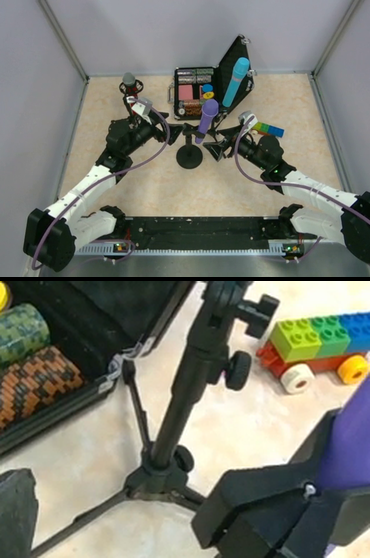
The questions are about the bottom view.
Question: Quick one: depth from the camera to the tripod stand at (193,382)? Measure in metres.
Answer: 0.338

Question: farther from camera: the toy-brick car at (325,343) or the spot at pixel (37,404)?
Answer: toy-brick car at (325,343)

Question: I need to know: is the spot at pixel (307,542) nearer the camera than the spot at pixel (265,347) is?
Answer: yes

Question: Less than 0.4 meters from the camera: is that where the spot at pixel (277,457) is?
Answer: no

